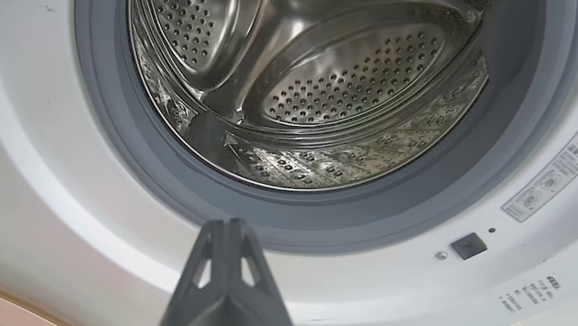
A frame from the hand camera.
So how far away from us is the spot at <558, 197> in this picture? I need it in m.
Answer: The camera is 0.348 m from the spot at <558, 197>.
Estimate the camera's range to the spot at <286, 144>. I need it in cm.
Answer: I'd estimate 75.4 cm.
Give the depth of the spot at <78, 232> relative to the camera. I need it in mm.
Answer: The depth is 365 mm.
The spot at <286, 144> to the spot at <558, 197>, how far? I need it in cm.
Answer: Around 46.2 cm, point to point.
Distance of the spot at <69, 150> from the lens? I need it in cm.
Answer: Depth: 34.3 cm.
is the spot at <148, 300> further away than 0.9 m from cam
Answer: No.
